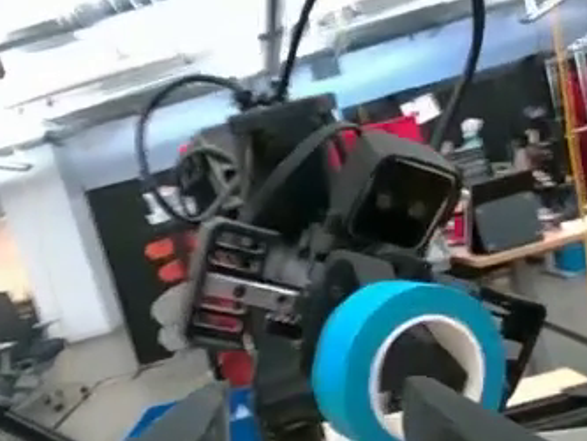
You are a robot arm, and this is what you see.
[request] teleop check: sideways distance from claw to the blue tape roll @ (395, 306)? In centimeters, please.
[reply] 3.3 centimeters right.
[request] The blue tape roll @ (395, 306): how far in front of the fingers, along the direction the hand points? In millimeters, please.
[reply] 77 millimeters.
